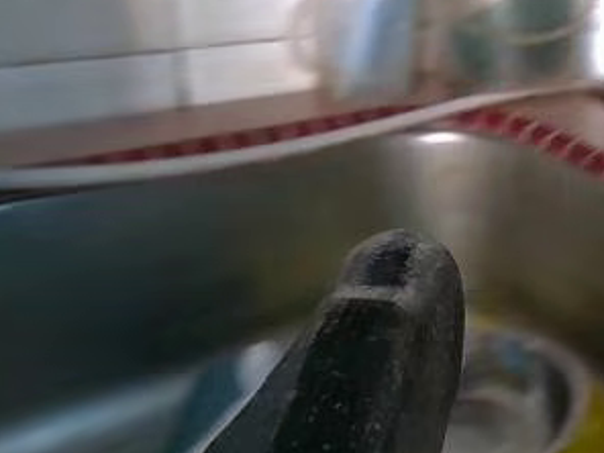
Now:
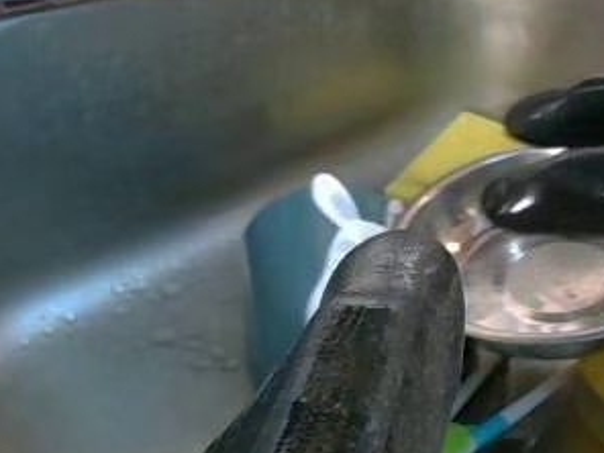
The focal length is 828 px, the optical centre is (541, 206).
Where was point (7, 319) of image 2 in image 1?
out of view
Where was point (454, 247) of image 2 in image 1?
hidden
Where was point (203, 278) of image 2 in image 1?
[151, 429]
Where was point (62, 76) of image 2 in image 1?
[43, 250]
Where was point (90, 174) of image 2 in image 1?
[62, 332]
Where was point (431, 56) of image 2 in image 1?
hidden
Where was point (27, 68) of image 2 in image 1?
[14, 243]
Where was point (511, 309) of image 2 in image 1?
out of view
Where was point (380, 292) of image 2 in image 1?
on the gripper
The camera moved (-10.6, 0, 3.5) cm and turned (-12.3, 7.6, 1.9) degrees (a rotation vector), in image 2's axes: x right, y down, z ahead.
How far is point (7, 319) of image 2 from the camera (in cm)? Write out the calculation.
Same point in image 1: out of view, so can't triangulate
Depth ≈ 34.6 cm
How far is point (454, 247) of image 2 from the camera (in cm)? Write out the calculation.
Same point in image 1: hidden, so can't triangulate
Depth ≈ 34.5 cm
